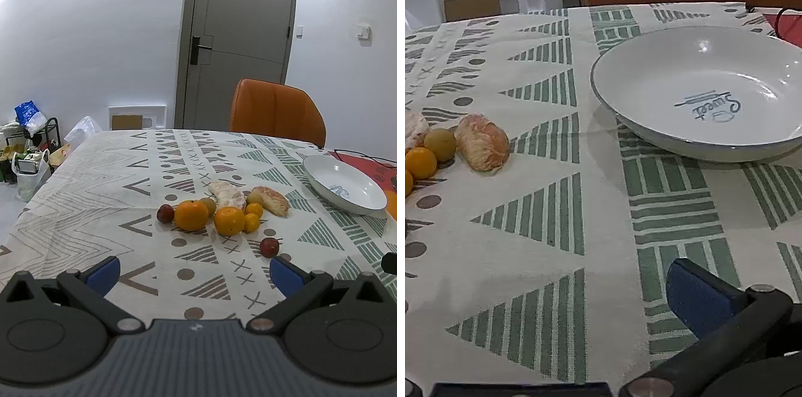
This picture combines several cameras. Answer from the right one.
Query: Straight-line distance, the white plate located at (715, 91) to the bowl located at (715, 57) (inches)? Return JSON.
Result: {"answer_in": 1.9}
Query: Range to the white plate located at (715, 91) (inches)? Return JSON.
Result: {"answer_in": 15.0}
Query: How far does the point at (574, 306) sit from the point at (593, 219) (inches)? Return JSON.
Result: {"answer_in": 2.6}
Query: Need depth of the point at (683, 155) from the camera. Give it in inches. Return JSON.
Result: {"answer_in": 11.8}
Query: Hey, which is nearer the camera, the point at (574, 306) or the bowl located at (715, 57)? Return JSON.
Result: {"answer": "point at (574, 306)"}
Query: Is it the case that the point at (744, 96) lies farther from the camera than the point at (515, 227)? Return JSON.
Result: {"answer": true}
